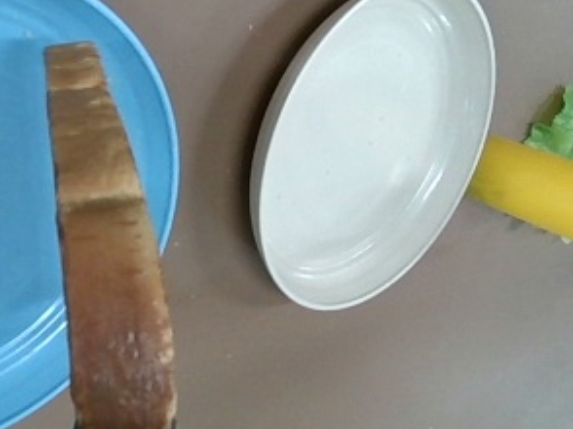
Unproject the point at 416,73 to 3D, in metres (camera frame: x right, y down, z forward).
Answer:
(0.076, -0.086, 0.467)

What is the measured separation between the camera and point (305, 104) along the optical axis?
407 mm

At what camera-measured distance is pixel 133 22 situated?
12.38 inches

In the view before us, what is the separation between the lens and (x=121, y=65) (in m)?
0.300

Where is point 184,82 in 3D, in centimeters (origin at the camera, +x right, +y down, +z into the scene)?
(-4.8, -6.2, 34.9)

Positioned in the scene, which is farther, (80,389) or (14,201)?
(14,201)

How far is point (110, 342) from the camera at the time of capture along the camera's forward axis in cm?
12.6

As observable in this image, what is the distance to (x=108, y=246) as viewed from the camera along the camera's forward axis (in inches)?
5.37

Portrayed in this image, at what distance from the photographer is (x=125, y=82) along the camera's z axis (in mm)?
306

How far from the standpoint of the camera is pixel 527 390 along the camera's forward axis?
85.3cm

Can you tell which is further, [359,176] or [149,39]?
[359,176]

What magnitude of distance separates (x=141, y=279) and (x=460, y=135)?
0.403 m

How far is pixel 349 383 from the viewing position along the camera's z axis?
576mm

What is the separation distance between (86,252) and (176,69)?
0.721 feet

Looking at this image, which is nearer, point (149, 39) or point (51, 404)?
point (149, 39)

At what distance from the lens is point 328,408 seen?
1.862 ft

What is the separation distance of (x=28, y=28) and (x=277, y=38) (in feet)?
0.476

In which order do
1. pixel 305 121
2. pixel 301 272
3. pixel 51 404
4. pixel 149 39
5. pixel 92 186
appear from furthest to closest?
pixel 301 272 → pixel 305 121 → pixel 51 404 → pixel 149 39 → pixel 92 186

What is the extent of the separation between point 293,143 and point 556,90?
0.974ft

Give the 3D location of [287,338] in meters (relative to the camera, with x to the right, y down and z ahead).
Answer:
(-0.001, 0.079, 0.495)

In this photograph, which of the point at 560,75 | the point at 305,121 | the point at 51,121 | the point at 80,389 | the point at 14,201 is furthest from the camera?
the point at 560,75

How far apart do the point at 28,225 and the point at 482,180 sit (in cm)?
35.0
